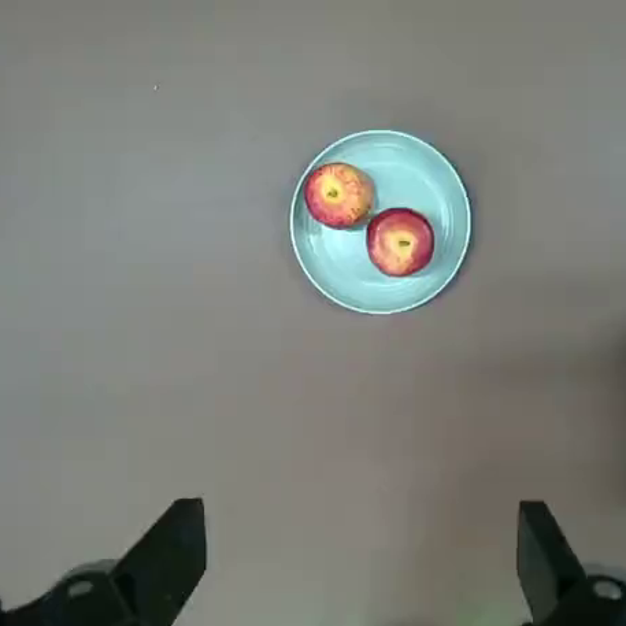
Tell me the sideways offset of the apple at x=397, y=233 relative to the end effector. [cm]
right 0.7

Quick one: in the hand's frame, is the apple at x=397, y=233 up or down from the tool line, and how far, in cm?
up 10.6

In the approach direction, what's the distance between the fingertips and the apple at x=397, y=233, in cm?
40.8

